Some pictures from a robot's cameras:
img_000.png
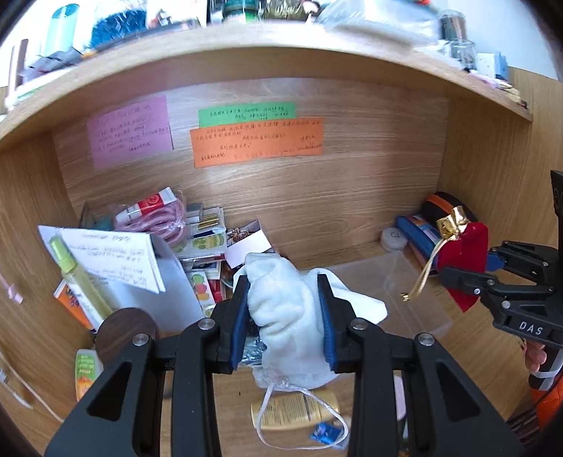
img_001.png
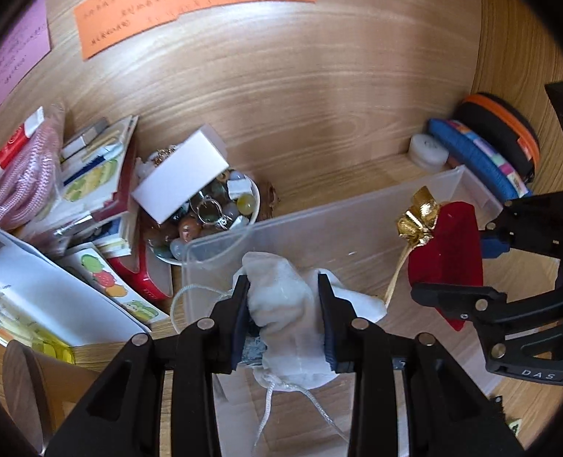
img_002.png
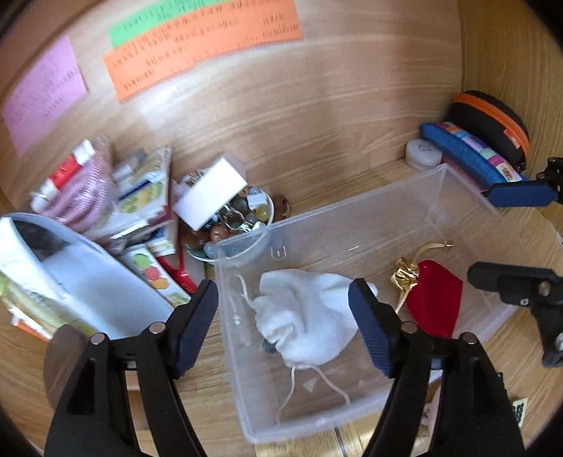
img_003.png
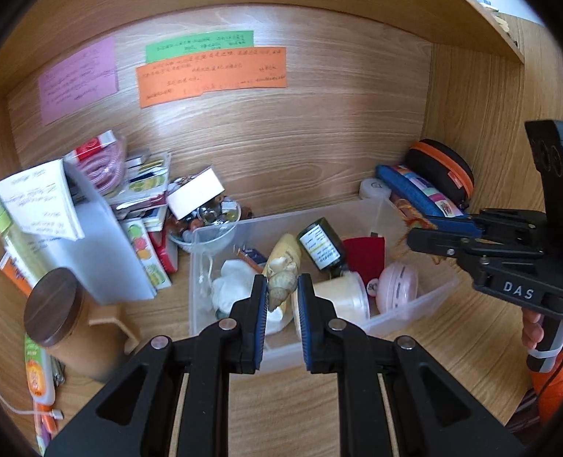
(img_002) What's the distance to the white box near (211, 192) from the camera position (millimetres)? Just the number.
199
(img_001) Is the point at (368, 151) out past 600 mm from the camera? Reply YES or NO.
NO.
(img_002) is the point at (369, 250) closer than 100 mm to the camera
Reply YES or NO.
NO.
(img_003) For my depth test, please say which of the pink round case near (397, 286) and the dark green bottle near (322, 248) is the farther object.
dark green bottle
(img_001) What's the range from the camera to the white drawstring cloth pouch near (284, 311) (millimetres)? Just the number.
89
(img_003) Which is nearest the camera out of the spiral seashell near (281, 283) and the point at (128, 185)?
spiral seashell near (281, 283)
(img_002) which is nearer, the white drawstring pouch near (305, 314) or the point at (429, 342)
point at (429, 342)
